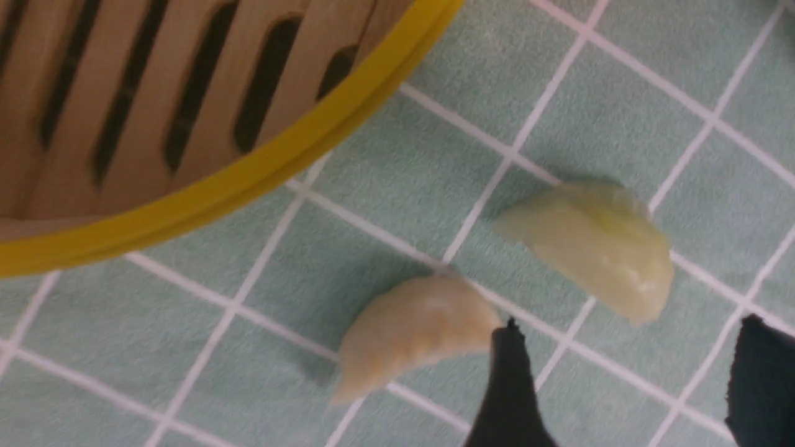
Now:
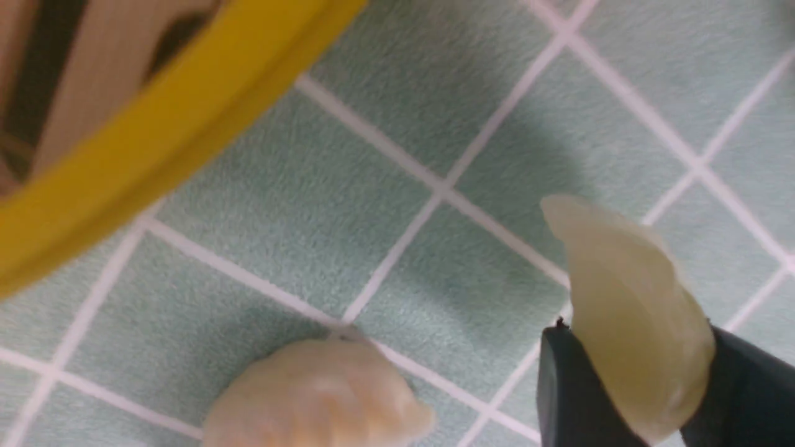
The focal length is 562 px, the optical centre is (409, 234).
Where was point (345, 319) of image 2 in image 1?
[444, 260]
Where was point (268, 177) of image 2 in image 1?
[384, 153]
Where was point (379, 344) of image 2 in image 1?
[471, 281]
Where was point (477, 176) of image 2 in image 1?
[535, 143]
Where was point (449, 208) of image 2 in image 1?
[517, 169]
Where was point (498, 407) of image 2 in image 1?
[574, 337]
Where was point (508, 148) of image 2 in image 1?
[556, 119]
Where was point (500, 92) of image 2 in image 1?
[546, 78]
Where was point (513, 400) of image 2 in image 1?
[587, 331]
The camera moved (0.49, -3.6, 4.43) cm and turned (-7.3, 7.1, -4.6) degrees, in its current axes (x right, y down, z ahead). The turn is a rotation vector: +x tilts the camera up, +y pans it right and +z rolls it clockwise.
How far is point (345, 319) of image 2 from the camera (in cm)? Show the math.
In image 1: (444, 260)
Lens distortion: small
Corrected for the turn = (444, 260) rotated by (7.3, -7.1, 4.6) degrees = (375, 188)
Disparity in y = 188 − 319 = -131 px
Pixels from centre = 188 − 234 = -46 px
Depth = (focal length × move down − pixels from centre × move ahead) ÷ disparity = (562 × (-3.6) − (-46) × 4.43) ÷ (-131) = (-2023.2 − (-203.78)) ÷ (-131) = -1819.42 ÷ (-131) = 13.9 cm
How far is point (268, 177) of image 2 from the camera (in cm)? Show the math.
In image 1: (384, 153)
Lens distortion: small
Corrected for the turn = (384, 153) rotated by (7.3, -7.1, 4.6) degrees = (322, 72)
Disparity in y = 72 − 177 = -105 px
Pixels from centre = 72 − 234 = -162 px
Depth = (focal length × move down − pixels from centre × move ahead) ÷ disparity = (562 × (-3.6) − (-162) × 4.43) ÷ (-105) = (-2023.2 − (-717.66)) ÷ (-105) = -1305.54 ÷ (-105) = 12.4 cm
